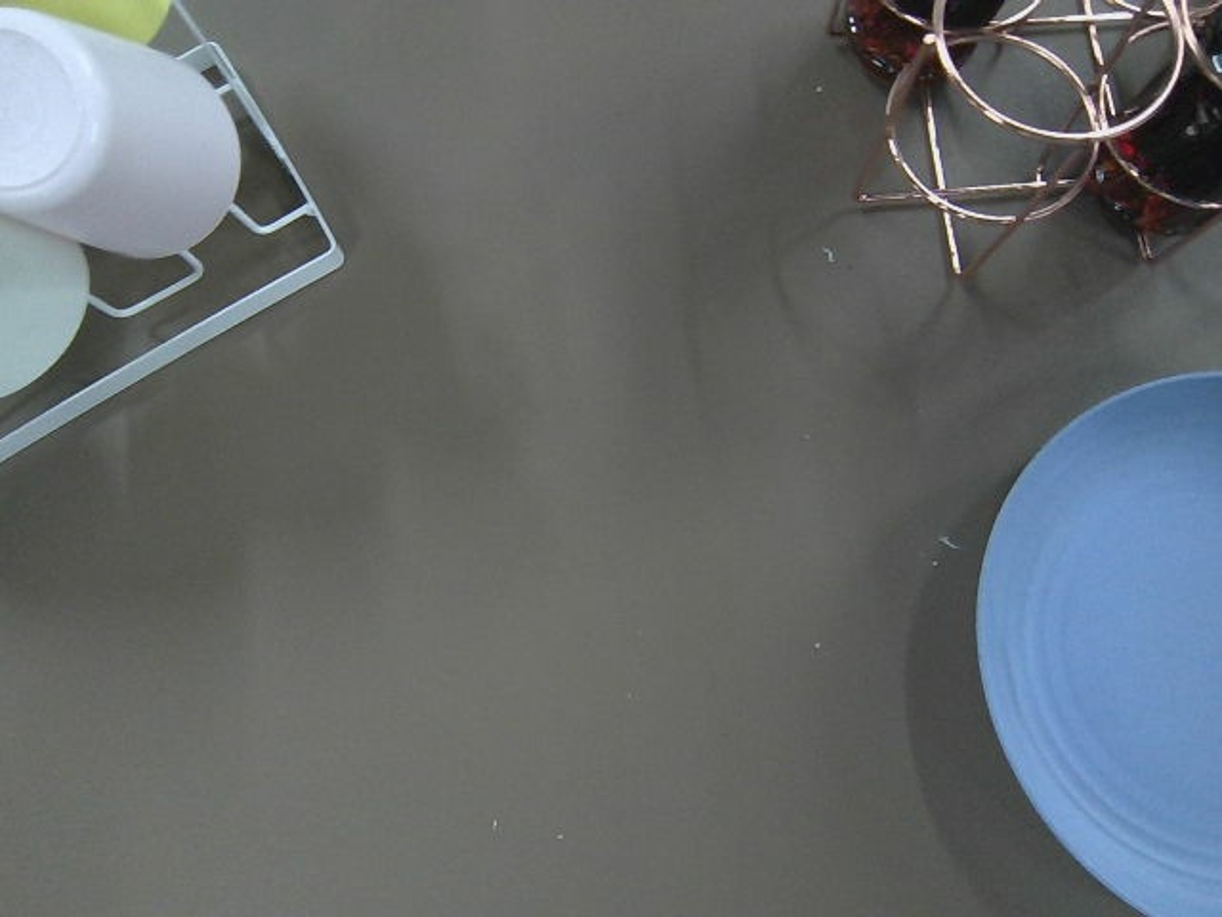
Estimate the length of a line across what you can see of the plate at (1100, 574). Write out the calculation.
True size ≈ 18.5 cm
Edge pixels: (1099, 405), (1099, 879)
Apparent size = 879 − 405 = 474 px
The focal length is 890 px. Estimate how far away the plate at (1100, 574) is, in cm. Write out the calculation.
Distance = focal length × true size / apparent size = 890 × 18.5 / 474 = 34.7 cm
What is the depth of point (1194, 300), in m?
0.407
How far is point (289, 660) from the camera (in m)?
0.377
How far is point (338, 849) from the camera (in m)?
0.361
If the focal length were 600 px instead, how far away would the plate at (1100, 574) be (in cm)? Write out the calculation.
Distance = focal length × true size / apparent size = 600 × 18.5 / 474 = 23.4 cm
